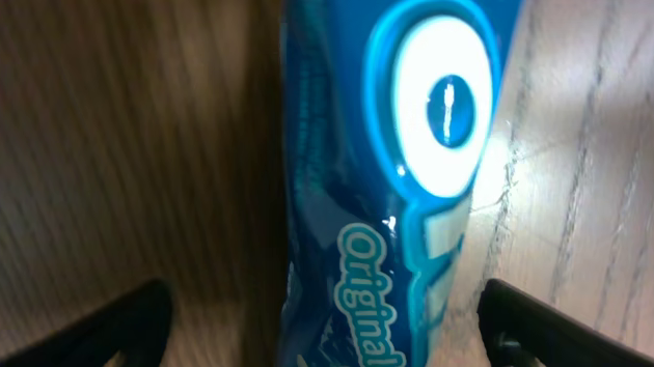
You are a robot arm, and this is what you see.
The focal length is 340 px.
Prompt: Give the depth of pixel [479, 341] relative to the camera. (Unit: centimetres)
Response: 12.3 centimetres.

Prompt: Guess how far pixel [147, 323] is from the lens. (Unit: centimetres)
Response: 8.2 centimetres.

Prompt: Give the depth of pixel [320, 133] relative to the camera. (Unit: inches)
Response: 2.4 inches.

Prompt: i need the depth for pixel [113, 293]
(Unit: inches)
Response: 4.4 inches.

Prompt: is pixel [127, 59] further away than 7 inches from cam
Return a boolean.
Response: False

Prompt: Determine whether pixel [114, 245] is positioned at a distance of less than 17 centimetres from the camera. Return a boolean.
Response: True

